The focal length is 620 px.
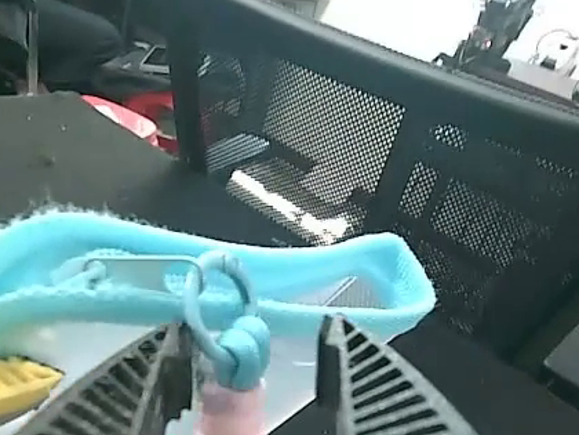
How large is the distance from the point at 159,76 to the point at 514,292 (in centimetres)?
149.2

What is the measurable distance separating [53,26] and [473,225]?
5.339ft

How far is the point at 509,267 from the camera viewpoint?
1.629 feet

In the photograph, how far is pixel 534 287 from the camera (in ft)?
1.62

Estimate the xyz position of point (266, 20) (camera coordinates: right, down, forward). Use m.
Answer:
(-0.018, -0.155, 0.493)

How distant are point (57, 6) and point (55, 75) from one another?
7.76 inches

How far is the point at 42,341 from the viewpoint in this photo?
15.1cm

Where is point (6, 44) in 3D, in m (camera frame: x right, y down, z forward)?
(-0.804, -0.489, 1.747)

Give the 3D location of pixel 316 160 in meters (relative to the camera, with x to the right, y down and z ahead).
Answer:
(0.023, -0.050, 0.549)

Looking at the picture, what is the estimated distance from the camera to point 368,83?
0.47 metres

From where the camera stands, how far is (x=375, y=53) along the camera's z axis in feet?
1.51

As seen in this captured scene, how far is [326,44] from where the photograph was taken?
1.556ft

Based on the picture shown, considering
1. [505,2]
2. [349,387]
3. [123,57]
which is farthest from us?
[123,57]

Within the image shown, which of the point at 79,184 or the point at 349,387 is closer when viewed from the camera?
the point at 349,387

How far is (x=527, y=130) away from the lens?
432 mm

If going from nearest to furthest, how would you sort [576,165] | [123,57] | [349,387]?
[349,387], [576,165], [123,57]

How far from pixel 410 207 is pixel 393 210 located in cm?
1.5

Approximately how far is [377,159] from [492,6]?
796mm

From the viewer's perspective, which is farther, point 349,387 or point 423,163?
point 423,163

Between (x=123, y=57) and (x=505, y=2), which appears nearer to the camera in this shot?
(x=505, y=2)

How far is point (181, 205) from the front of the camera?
1.857ft

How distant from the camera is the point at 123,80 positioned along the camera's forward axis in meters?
1.83

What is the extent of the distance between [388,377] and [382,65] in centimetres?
38.1
